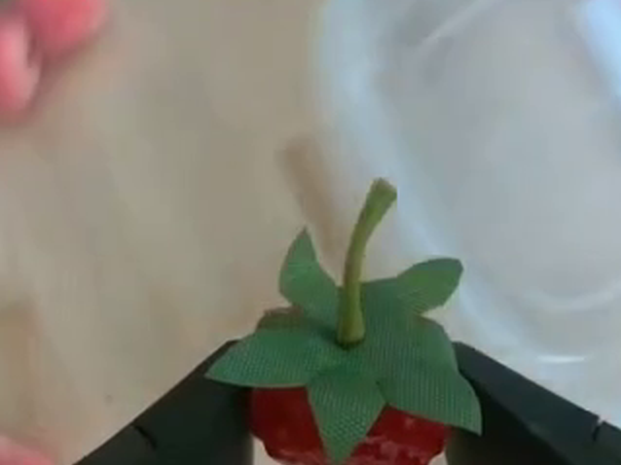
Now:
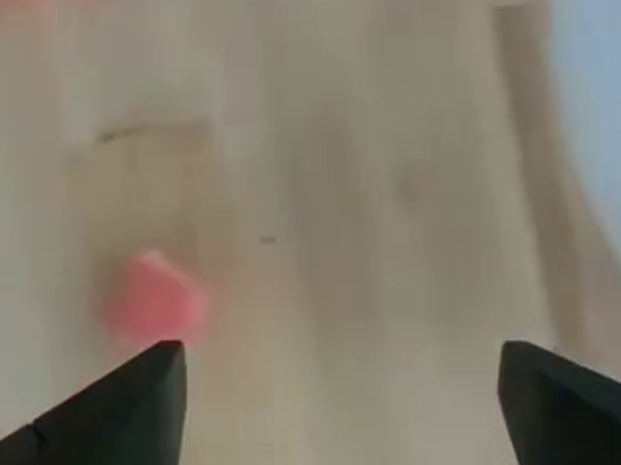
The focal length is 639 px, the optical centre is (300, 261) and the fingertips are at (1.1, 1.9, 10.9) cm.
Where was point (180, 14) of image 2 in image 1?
out of view
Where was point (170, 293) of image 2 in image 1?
out of view
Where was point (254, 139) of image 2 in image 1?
[78, 310]
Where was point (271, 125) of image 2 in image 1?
[92, 294]
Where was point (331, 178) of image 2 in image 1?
[157, 332]
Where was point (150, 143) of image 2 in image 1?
out of view
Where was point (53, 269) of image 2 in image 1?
out of view
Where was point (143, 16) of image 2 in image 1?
out of view
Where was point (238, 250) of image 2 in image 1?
[77, 415]
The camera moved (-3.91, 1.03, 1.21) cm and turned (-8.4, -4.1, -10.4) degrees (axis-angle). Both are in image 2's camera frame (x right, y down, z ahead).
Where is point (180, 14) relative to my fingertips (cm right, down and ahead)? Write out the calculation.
Match in image 1: out of view, so can't triangulate
Depth by eye ≈ 18.4 cm
Right of the camera = (x - centre x) * depth / focal length = (180 - 300) * 18.4 / 639 = -3.5 cm
Down from the camera = (y - centre y) * depth / focal length = (14 - 261) * 18.4 / 639 = -7.1 cm
From the fingertips = (right, down, depth) - fingertips = (-3.5, -7.1, 18.4) - (1.1, 1.9, 10.9) = (-4.6, -9.0, 7.5) cm
Between the fingers? no
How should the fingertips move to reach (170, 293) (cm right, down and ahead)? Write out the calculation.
Match in image 1: out of view, so can't triangulate
Depth by eye ≈ 18.8 cm
Right of the camera = (x - centre x) * depth / focal length = (170 - 300) * 18.8 / 639 = -3.8 cm
Down from the camera = (y - centre y) * depth / focal length = (293 - 261) * 18.8 / 639 = 0.9 cm
From the fingertips = (right, down, depth) - fingertips = (-3.8, 0.9, 18.8) - (1.1, 1.9, 10.9) = (-4.9, -1.0, 7.9) cm
Between the fingers? no
